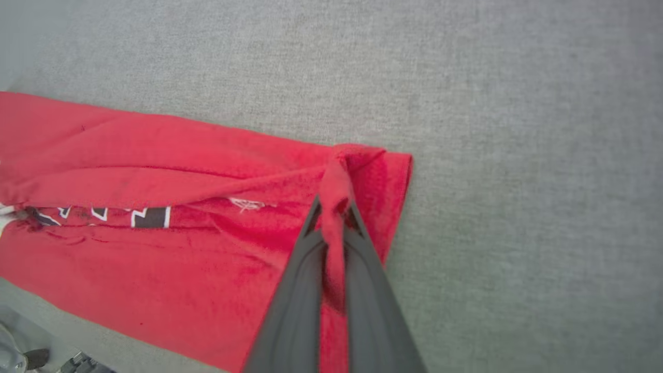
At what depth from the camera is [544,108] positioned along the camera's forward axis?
0.384 ft

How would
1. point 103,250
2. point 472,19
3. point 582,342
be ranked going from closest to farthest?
point 582,342
point 472,19
point 103,250

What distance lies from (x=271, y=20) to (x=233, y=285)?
17.0cm

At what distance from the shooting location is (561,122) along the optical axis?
0.11 m

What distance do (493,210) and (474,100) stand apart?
5.4 centimetres

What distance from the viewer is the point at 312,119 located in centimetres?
14.4

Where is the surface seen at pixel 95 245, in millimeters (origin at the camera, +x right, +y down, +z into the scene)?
(-163, 44, 168)

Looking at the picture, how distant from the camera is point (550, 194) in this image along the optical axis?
4.34 inches

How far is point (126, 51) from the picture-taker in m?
0.20

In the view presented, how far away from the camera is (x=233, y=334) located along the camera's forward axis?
5.25 inches

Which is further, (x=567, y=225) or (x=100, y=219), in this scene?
(x=100, y=219)

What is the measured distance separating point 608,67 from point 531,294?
114mm

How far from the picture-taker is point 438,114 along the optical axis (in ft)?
0.42

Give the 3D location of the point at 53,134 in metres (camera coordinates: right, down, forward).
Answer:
(-0.222, -0.039, 0.192)

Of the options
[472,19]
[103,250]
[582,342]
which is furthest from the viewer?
[103,250]

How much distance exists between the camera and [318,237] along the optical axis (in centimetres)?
8.0

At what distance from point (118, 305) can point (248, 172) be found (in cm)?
12.5

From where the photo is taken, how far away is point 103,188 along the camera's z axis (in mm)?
163

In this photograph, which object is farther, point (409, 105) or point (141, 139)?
point (141, 139)

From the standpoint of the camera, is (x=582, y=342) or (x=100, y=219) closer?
(x=582, y=342)

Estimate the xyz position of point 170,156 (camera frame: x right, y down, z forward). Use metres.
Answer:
(-0.099, -0.016, 0.155)

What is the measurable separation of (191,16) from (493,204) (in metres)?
0.24

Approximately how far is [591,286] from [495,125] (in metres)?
0.08
